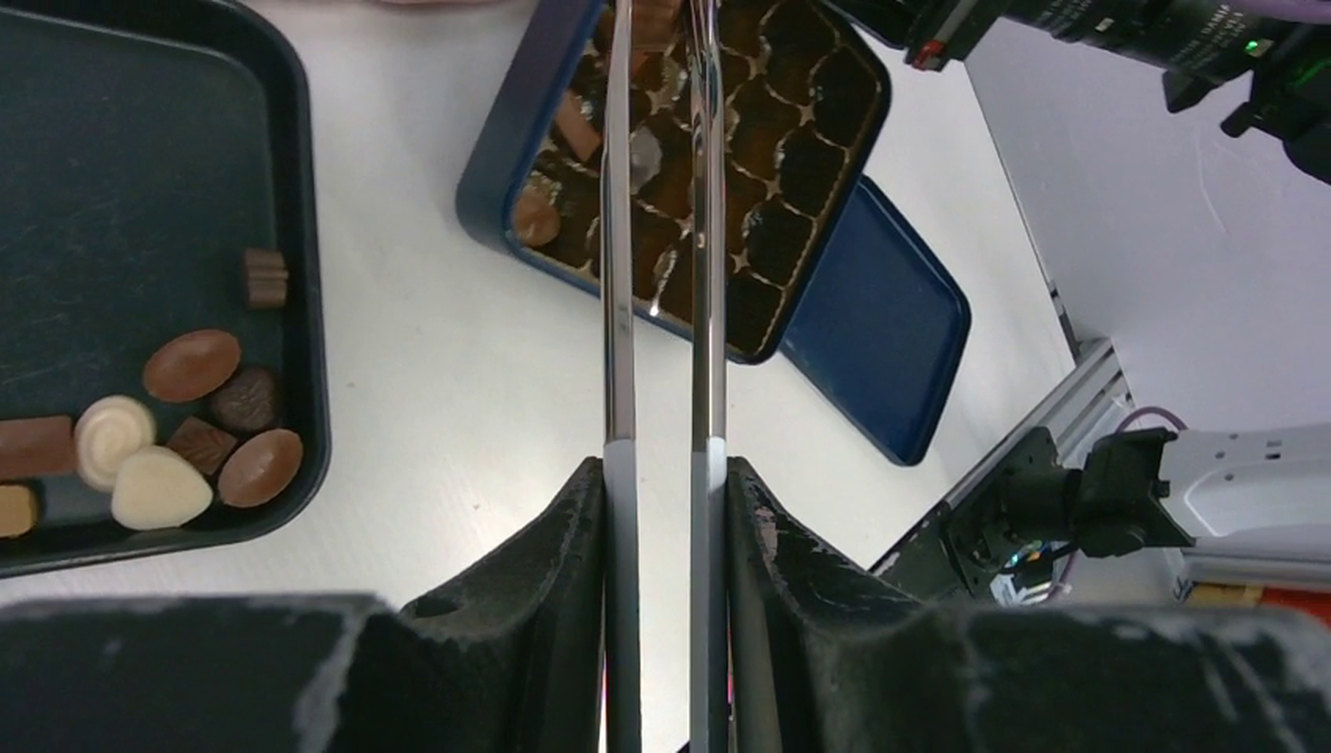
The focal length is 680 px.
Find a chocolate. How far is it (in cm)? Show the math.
Location: (192, 364)
Opposite edges: (176, 339), (208, 393)
Size in the image = √((208 - 176)² + (393 - 339)²) = 63 px
Actual size ≈ 2.5 cm
Depth = focal length × actual size / size in the image = 680 × 2.5 / 63 = 27.0 cm
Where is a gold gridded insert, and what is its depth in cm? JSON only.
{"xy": [801, 85], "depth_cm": 36.7}
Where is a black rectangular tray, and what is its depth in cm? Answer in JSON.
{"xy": [154, 98], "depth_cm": 29.6}
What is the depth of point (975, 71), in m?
0.775
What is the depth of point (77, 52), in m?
0.283
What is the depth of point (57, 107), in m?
0.277
